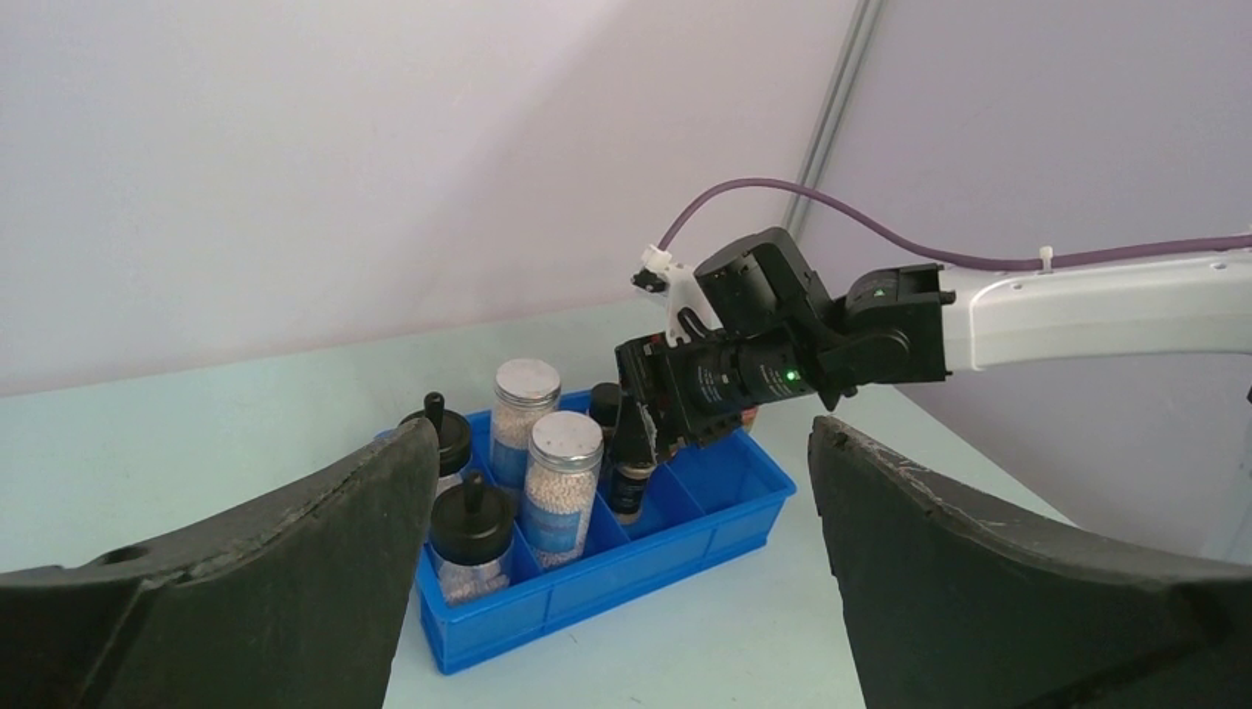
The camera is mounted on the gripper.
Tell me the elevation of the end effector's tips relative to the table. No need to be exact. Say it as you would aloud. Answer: forty centimetres
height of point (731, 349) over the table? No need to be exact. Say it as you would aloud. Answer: twenty-four centimetres
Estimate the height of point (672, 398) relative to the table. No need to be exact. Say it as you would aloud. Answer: nineteen centimetres
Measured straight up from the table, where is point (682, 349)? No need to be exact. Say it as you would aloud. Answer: twenty-two centimetres
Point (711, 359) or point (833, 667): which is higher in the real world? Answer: point (711, 359)
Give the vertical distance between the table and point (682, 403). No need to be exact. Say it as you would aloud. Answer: nineteen centimetres
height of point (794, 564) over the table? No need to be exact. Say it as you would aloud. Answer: zero centimetres
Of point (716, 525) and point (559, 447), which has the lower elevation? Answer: point (716, 525)
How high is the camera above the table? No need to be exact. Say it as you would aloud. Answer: forty-nine centimetres
